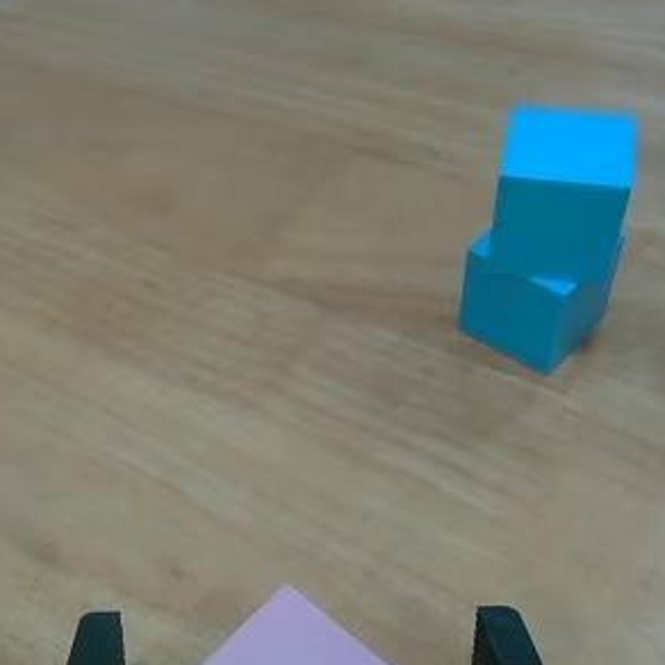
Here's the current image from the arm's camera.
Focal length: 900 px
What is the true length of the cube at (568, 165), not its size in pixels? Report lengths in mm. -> approximately 41 mm
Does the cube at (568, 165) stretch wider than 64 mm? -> nope
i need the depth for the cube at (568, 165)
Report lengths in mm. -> approximately 208 mm
